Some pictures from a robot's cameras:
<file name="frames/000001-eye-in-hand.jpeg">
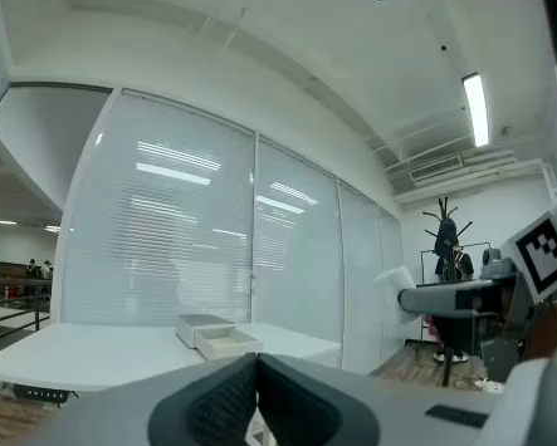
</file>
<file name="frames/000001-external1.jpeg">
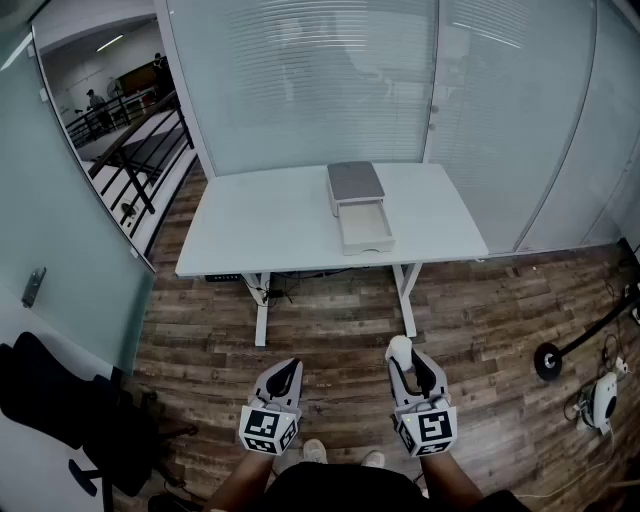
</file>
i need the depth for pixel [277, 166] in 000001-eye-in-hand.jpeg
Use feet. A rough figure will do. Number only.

5

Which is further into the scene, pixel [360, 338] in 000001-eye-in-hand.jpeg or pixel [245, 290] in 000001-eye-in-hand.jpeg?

pixel [360, 338] in 000001-eye-in-hand.jpeg

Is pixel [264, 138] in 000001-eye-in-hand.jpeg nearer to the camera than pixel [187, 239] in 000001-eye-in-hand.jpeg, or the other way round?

pixel [187, 239] in 000001-eye-in-hand.jpeg

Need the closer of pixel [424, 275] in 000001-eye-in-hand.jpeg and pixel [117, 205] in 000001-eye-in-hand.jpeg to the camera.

pixel [117, 205] in 000001-eye-in-hand.jpeg

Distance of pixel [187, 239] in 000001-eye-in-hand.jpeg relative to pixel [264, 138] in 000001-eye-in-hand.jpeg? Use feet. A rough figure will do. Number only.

4

